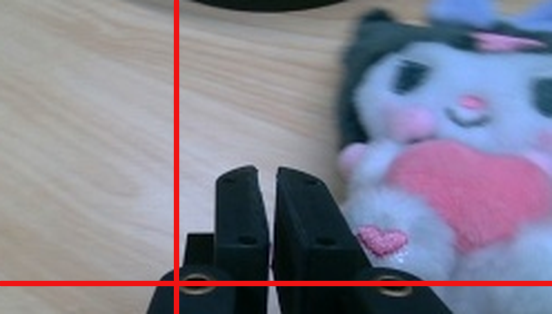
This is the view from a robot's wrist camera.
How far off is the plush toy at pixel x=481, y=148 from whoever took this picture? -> It's roughly 123 mm from the lens.
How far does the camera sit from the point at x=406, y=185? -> Estimated at 101 mm.
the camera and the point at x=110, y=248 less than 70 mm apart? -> no
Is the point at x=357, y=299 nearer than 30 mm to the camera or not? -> no
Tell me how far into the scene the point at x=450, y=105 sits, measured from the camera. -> Estimated at 129 mm.
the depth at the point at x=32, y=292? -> Its depth is about 131 mm.
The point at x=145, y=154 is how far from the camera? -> Estimated at 164 mm.
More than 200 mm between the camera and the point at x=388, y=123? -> no
